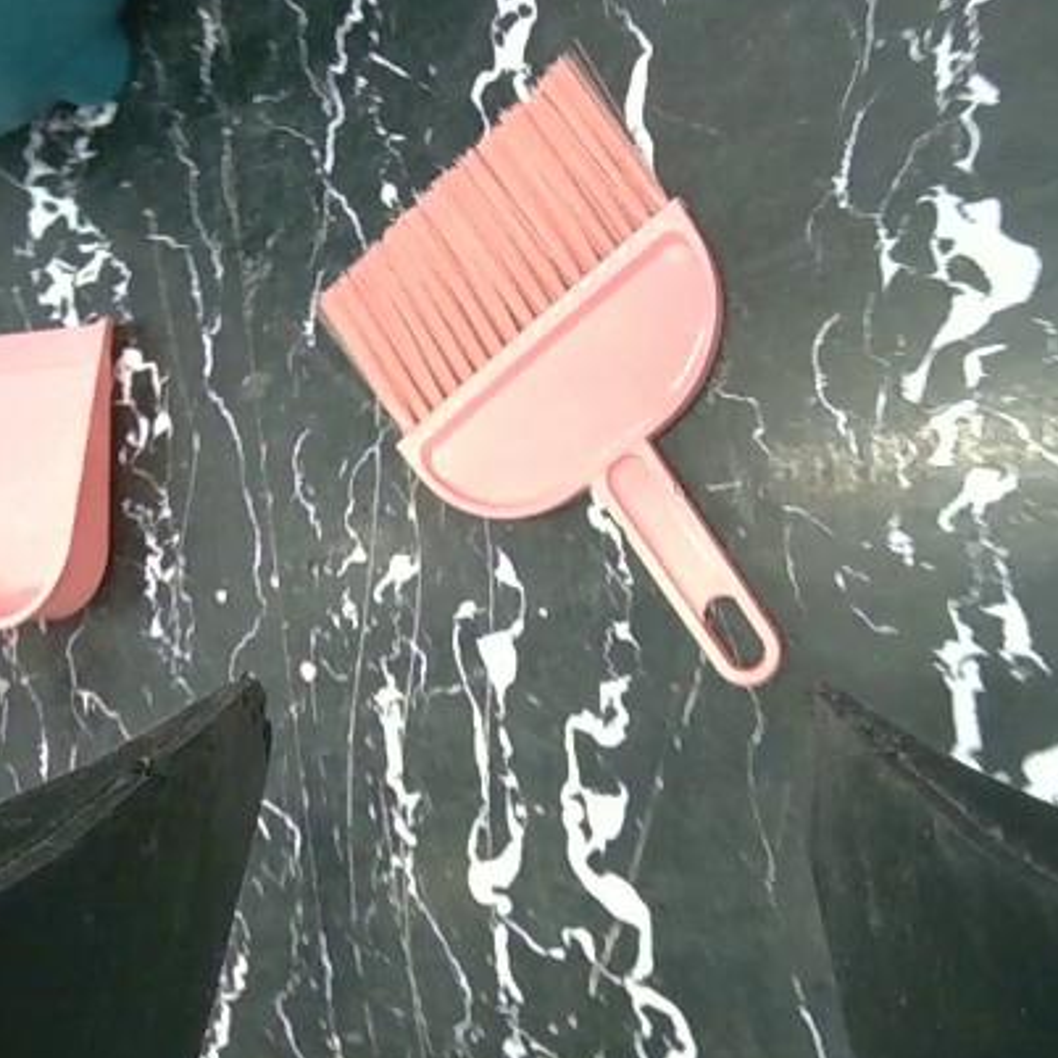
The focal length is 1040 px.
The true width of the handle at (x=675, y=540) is 2.1 centimeters.
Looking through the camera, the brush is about 33.1 centimeters away.
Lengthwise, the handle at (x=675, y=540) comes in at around 8.1 centimeters.
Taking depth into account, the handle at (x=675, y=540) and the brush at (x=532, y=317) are 8.6 centimeters apart.
